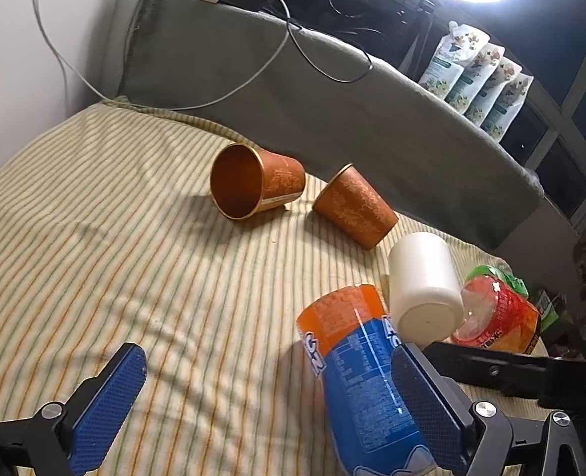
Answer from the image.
Which lies at the greater depth: the point at column 378, row 216 or the point at column 203, row 297?
A: the point at column 203, row 297 B: the point at column 378, row 216

B

Which lies at the greater depth: the point at column 181, row 443 or the point at column 334, row 462?
A: the point at column 334, row 462 B: the point at column 181, row 443

A

Which lies at the greater depth: the point at column 339, row 257 or the point at column 413, row 262?
A: the point at column 339, row 257 B: the point at column 413, row 262

A

